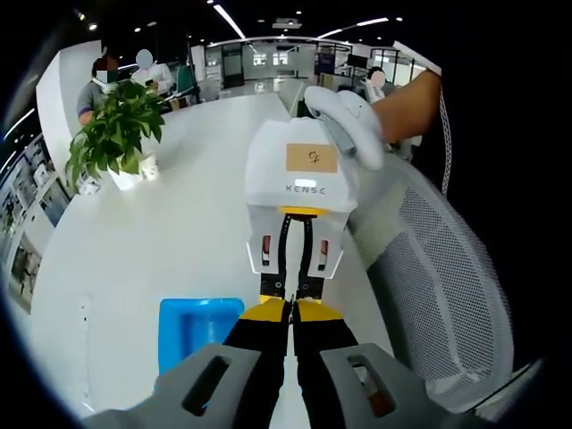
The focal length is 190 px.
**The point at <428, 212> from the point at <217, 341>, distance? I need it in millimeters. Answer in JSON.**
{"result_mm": 363}

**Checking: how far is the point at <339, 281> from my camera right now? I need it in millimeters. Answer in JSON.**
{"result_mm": 280}

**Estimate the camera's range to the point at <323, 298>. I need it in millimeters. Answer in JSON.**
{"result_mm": 260}

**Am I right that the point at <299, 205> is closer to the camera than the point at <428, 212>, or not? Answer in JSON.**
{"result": true}

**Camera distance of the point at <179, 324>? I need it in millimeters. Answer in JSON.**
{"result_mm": 211}

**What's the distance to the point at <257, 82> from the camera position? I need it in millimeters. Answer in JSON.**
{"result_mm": 4325}

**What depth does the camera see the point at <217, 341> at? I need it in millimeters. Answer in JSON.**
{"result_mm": 207}

